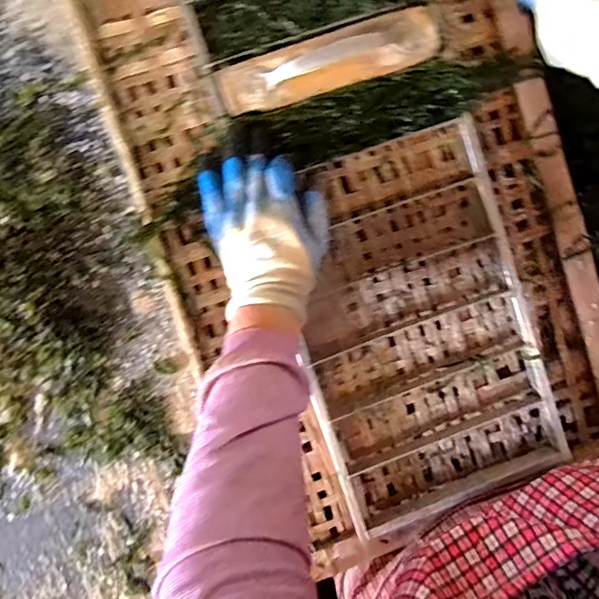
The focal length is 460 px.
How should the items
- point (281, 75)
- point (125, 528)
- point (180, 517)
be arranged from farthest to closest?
point (125, 528) → point (281, 75) → point (180, 517)

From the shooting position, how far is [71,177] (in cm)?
44.9

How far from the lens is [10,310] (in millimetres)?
449

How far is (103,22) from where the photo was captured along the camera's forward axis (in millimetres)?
443

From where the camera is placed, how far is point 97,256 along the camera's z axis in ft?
1.532

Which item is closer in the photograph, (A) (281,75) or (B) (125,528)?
(A) (281,75)

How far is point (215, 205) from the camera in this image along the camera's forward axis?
0.433 m

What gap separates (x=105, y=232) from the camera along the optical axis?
46.2 centimetres

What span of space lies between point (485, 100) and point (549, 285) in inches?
8.66

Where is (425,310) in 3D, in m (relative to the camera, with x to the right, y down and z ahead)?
(0.140, 0.009, 0.513)

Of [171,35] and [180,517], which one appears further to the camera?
[171,35]

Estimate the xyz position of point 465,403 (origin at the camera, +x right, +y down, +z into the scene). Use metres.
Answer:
(0.188, 0.113, 0.534)

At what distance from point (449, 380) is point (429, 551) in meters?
0.270

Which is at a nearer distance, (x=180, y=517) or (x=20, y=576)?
(x=180, y=517)

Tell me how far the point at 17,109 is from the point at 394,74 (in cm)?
36.8

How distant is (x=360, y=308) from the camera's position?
505mm

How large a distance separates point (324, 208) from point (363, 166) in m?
0.072

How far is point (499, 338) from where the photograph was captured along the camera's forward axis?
1.729 ft

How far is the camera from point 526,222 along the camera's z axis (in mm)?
520

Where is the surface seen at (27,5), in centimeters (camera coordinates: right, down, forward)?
(-25.7, -27.9, 41.9)

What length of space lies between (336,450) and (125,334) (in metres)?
0.247

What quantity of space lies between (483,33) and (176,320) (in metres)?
0.448

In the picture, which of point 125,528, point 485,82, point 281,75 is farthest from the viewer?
point 125,528
